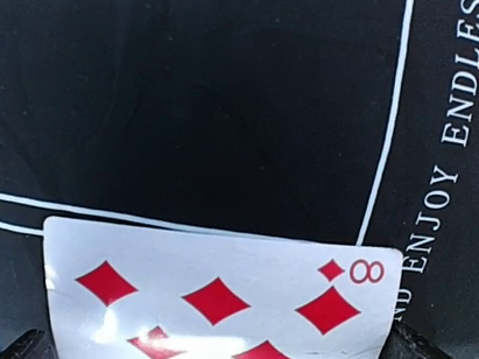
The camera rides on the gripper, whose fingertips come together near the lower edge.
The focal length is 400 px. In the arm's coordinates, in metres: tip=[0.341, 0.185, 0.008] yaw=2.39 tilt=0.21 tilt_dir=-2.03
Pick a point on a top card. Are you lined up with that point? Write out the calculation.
Top card: pixel (244, 326)
Spot straight below the gripper: (216, 354)
Error right in the picture ≈ 0.007 m
Error up in the picture ≈ 0.012 m
Picture right, in the arm's axes = (cos(yaw), sin(yaw)) = (cos(2.39), sin(2.39)) = (-0.731, 0.683)
Picture up, in the arm's axes = (-sin(yaw), cos(yaw)) = (-0.683, -0.731)
Move = error right × picture right + error up × picture up = 0.007 × (-0.731, 0.683) + 0.012 × (-0.683, -0.731) = (-0.013, -0.004) m
New position = tip + move = (0.341, 0.185) + (-0.013, -0.004) = (0.328, 0.181) m
Distance to move = √((-0.013)² + (-0.004)²) = 0.014 m
Lined up (within 0.02 m)? 0.014 < 0.02, so yes
